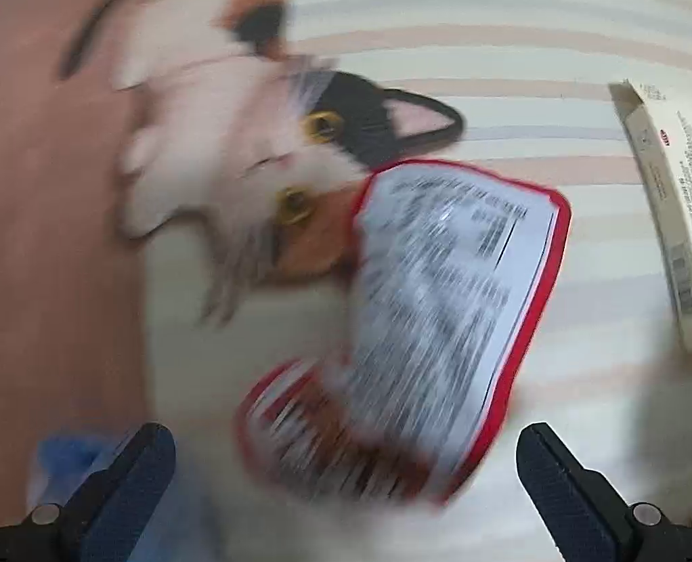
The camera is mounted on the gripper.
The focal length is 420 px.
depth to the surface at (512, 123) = 18.7 cm
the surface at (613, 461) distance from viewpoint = 15.0 cm
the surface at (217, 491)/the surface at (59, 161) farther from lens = The surface at (59, 161)
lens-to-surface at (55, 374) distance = 18.2 cm
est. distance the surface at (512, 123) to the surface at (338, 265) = 11.3 cm
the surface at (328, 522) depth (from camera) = 15.7 cm
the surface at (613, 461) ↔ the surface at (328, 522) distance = 13.4 cm
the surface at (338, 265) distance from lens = 18.1 cm
